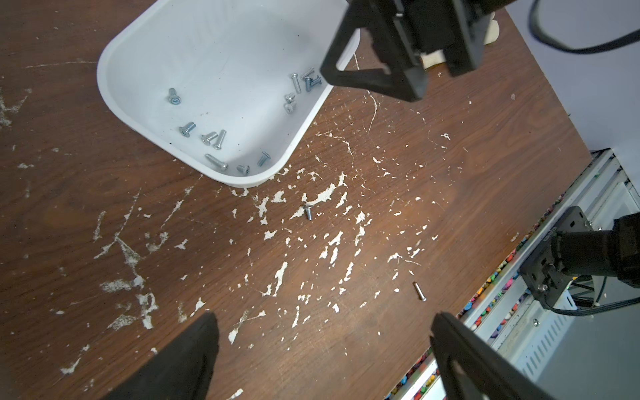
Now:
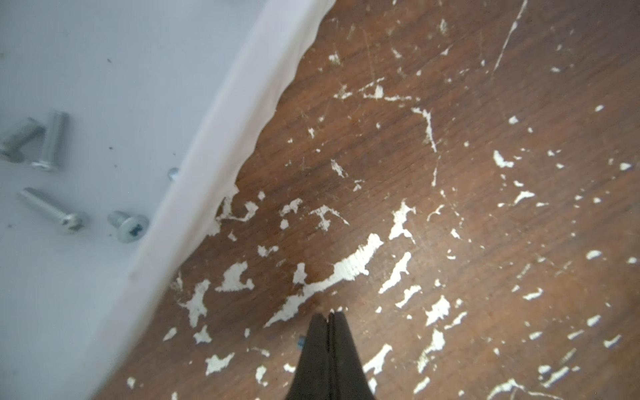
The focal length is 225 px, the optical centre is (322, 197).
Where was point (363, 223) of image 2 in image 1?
[328, 179]
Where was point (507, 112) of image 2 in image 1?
[375, 144]
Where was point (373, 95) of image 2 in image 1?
[328, 135]
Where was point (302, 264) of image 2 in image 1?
[305, 193]
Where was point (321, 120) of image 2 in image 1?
[311, 142]
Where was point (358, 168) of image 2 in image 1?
[325, 159]
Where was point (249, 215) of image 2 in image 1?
[285, 172]
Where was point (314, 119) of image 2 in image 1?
[309, 141]
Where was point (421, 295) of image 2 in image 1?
[352, 210]
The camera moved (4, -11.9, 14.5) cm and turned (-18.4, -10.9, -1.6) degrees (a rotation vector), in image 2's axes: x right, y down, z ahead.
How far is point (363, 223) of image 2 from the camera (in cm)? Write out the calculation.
In image 1: (328, 179)
Lens distortion: small
Corrected for the turn = (328, 179) rotated by (18.4, 10.9, 1.6) degrees = (376, 101)
Parallax in y = 101 − 223 = -122 px
Pixels from centre = 101 − 197 = -96 px
Depth = (focal length × move down − pixels from centre × move ahead) ÷ parallax = (225 × (-11.9) − (-96) × 14.5) ÷ (-122) = (-2677.5 − (-1392)) ÷ (-122) = -1285.5 ÷ (-122) = 10.5 cm
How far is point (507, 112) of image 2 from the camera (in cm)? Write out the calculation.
In image 1: (375, 144)
Lens distortion: small
Corrected for the turn = (375, 144) rotated by (18.4, 10.9, 1.6) degrees = (438, 53)
Parallax in x = 438 − 507 = -69 px
Pixels from centre = 438 − 322 = 116 px
Depth = (focal length × move right − pixels from centre × move ahead) ÷ parallax = (225 × 4 − 116 × 14.5) ÷ (-69) = (900 − 1682) ÷ (-69) = -782 ÷ (-69) = 11.3 cm
